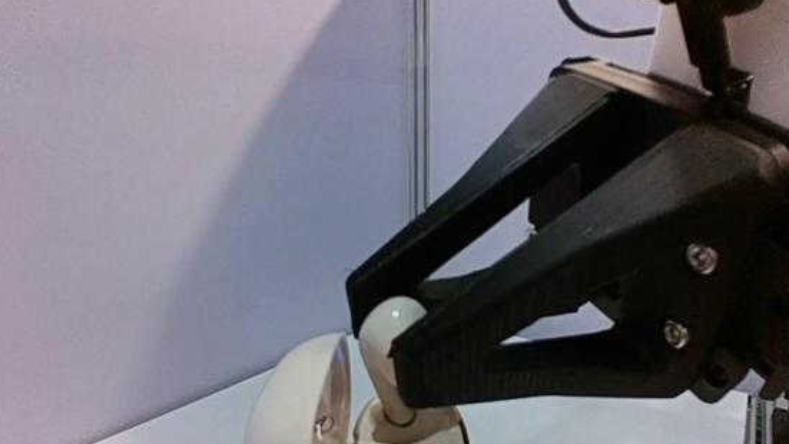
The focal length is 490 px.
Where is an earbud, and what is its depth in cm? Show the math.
Pixel: (395, 314)
Endpoints: (382, 409), (395, 298)
Size in the image = sqrt((395 - 382)**2 + (409 - 298)**2) = 112 px
True size ~ 2.1 cm
Distance = focal length * true size / size in the image = 490 * 2.1 / 112 = 9.2 cm
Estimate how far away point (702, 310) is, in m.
0.09
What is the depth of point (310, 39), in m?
0.72
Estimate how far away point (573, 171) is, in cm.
10.8
